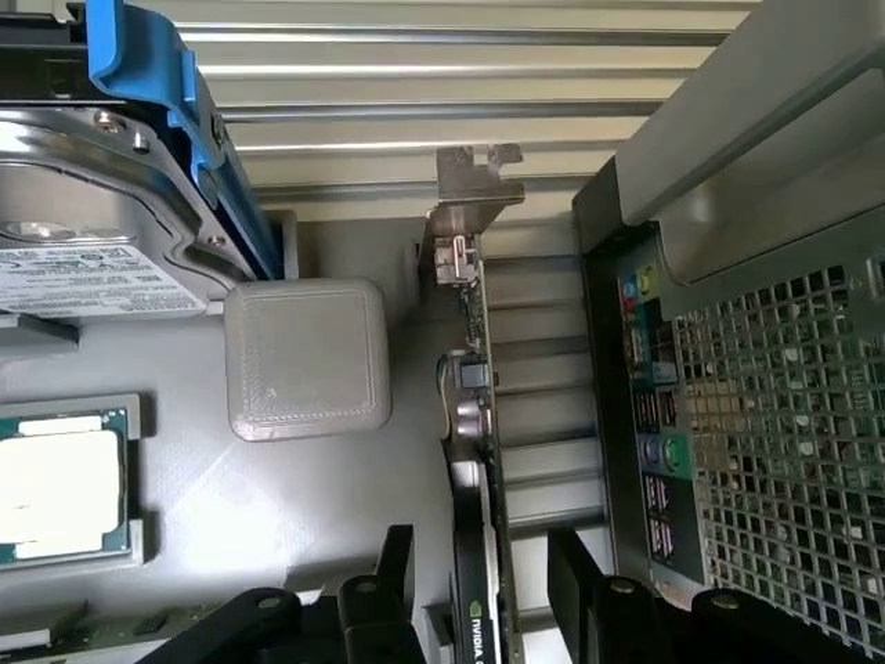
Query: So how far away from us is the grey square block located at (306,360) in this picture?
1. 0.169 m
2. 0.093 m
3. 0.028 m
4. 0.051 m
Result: 2
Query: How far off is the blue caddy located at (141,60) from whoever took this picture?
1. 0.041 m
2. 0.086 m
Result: 2
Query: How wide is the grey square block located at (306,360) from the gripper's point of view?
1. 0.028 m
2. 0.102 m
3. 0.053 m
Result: 1
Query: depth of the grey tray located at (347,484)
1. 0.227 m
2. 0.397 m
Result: 1
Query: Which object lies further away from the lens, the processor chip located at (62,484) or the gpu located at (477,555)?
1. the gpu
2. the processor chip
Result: 2
